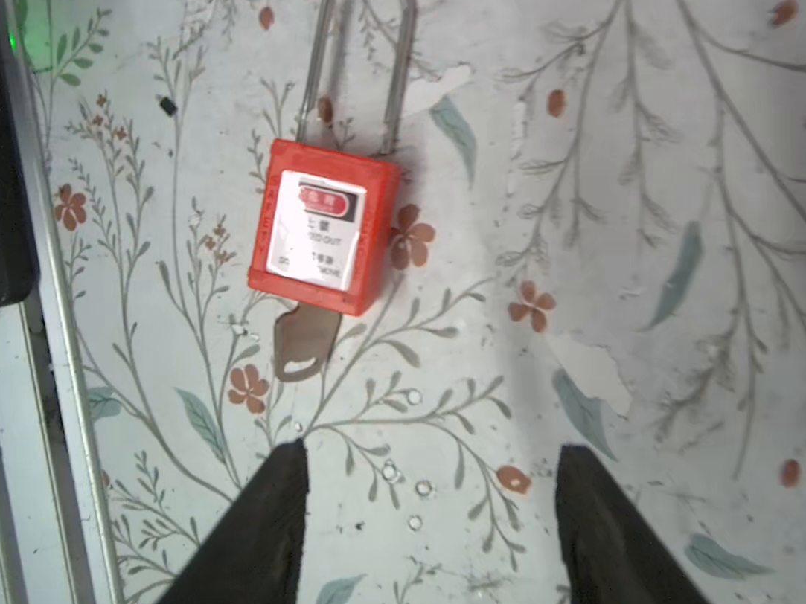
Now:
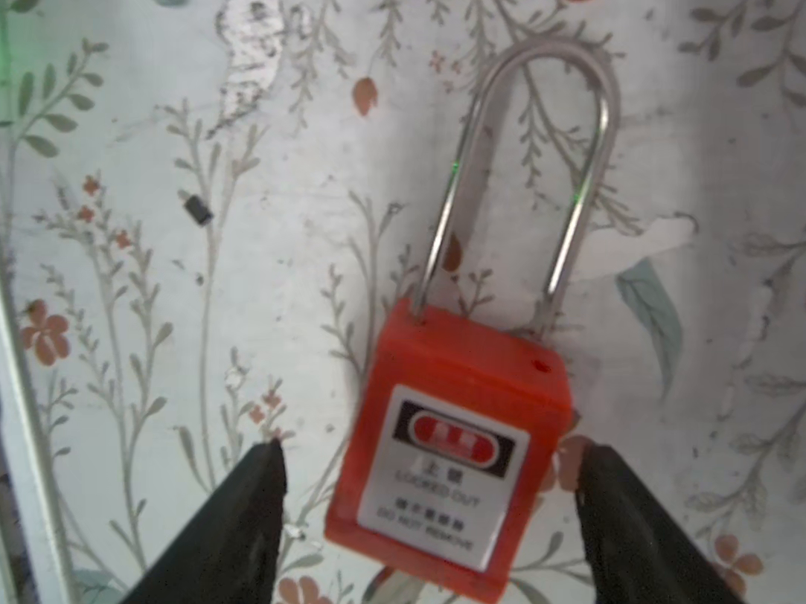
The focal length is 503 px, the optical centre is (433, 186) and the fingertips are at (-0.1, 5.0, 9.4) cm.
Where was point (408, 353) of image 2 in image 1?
[288, 149]
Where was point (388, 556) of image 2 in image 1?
[288, 291]
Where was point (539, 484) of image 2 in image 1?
[386, 242]
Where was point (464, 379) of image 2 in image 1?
[324, 160]
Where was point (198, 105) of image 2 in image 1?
[166, 38]
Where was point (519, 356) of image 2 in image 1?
[366, 159]
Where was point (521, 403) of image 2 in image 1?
[358, 169]
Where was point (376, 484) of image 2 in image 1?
[276, 241]
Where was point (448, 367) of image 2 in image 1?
[313, 155]
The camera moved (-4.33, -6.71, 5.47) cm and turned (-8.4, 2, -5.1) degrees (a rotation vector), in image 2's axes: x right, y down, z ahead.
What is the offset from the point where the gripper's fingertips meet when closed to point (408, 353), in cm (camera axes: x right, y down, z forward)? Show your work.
Match in image 1: (288, 149)
Lens distortion: small
Without the rotation = (288, 149) rotated by (8.4, -2, 5.1) degrees = (272, 59)
Disparity in y = 59 − 353 = -294 px
Pixels from centre = 59 − 186 = -127 px
Depth = (focal length × move down − pixels from centre × move ahead) ÷ disparity = (503 × (-6.71) − (-127) × 5.47) ÷ (-294) = (-3375.13 − (-694.69)) ÷ (-294) = -2680.44 ÷ (-294) = 9.1 cm
Right of the camera ≈ -0.5 cm
Down from the camera ≈ 2.8 cm
From the fingertips = (right, down, depth) − fingertips = (-0.5, 2.8, 9.1) − (-0.1, 5.0, 9.4) = (-0.4, -2.2, -0.3) cm
Between the fingers? no
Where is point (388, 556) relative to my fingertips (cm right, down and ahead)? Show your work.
Match in image 1: (288, 291)
Lens distortion: small
Without the rotation = (288, 291) rotated by (8.4, -2, 5.1) degrees = (266, 203)
Disparity in y = 203 − 556 = -353 px
Pixels from centre = 203 − 186 = 17 px
Depth = (focal length × move down − pixels from centre × move ahead) ÷ disparity = (503 × (-6.71) − 17 × 5.47) ÷ (-353) = (-3375.13 − 92.99) ÷ (-353) = -3468.12 ÷ (-353) = 9.8 cm
Right of the camera ≈ -0.9 cm
Down from the camera ≈ 6.8 cm
From the fingertips = (right, down, depth) − fingertips = (-0.9, 6.8, 9.8) − (-0.1, 5.0, 9.4) = (-0.8, 1.8, 0.4) cm
Between the fingers? maybe
